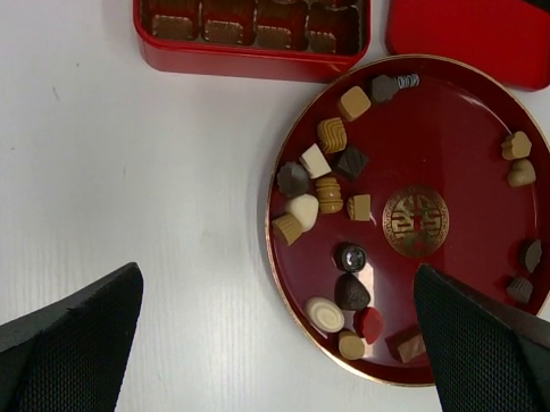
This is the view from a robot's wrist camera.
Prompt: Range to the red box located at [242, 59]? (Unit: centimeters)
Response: 35.3 centimeters

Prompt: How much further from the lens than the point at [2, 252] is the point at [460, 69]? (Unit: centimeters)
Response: 6.2 centimeters

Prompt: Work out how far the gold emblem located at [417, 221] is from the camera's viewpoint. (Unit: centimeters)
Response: 42.3 centimeters

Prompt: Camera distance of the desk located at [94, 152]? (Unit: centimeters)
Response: 37.0 centimeters

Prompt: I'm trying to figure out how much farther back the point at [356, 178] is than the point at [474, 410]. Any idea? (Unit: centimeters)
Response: 31.0 centimeters

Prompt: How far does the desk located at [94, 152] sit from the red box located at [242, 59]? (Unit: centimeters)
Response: 14.2 centimeters

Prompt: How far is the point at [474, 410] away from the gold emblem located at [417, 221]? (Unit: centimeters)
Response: 33.4 centimeters

